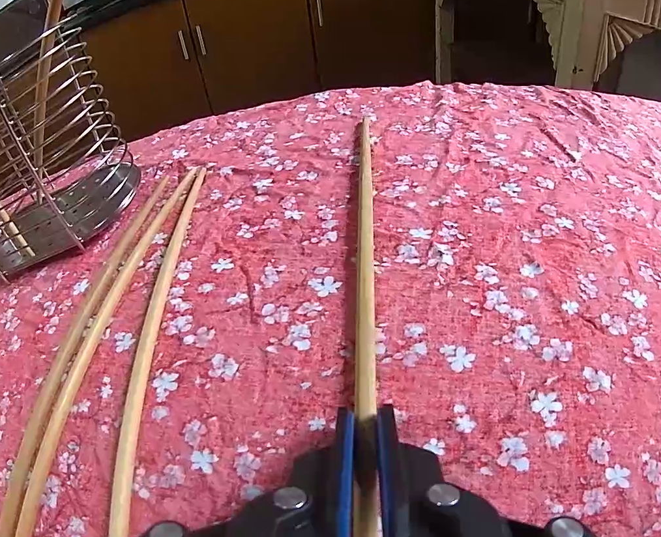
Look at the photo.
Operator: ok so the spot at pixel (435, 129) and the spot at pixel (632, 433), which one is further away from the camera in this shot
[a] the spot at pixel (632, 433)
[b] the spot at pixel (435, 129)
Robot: b
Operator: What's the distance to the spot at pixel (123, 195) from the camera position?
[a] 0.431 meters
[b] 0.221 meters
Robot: b
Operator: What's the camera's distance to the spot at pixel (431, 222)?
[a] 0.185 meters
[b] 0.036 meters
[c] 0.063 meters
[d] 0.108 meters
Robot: a
